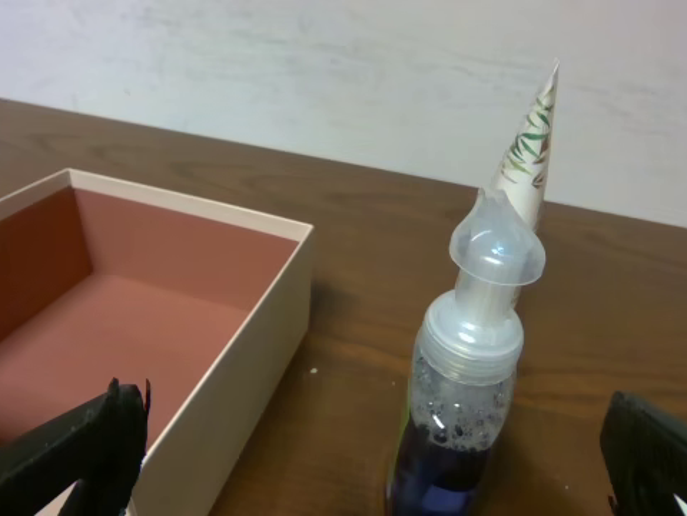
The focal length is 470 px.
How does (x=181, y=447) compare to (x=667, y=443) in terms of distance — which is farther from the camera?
(x=181, y=447)

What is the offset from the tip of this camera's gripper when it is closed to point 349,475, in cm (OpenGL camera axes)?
(-0.2, -8.9, -17.0)

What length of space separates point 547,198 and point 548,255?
0.434 ft

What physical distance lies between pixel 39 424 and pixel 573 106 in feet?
1.842

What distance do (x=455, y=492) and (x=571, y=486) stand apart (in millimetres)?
118

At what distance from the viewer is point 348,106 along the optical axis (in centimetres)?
57.5

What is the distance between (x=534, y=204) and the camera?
0.281m

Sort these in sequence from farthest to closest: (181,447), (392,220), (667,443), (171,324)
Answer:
(392,220) → (171,324) → (181,447) → (667,443)

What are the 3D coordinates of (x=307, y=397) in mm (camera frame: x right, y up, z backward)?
(-23, -92, -307)

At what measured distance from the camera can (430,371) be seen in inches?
7.10

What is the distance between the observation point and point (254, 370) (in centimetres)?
25.5

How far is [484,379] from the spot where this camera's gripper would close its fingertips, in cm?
8.8

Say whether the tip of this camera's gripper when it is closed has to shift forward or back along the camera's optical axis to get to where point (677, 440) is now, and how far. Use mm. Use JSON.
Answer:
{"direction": "back", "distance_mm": 24}

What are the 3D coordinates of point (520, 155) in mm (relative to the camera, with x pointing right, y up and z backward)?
(107, 62, -274)

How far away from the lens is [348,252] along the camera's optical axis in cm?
44.8

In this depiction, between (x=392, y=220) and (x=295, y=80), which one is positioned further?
(x=295, y=80)

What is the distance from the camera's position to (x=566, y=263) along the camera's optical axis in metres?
0.466

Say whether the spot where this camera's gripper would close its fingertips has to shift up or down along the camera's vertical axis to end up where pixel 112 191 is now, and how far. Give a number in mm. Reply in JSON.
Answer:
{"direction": "up", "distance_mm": 82}

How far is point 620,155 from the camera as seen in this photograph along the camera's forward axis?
0.525 meters

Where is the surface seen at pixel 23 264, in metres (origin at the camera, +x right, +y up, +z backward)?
(-0.216, -0.004, -0.325)

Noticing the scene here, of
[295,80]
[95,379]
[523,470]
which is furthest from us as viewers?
[295,80]

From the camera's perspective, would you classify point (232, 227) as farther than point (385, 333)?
No

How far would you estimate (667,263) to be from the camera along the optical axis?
0.483 m

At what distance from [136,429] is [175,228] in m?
0.261

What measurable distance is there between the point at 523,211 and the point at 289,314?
15.9 cm

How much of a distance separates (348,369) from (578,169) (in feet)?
1.318

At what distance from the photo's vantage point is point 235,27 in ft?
1.831
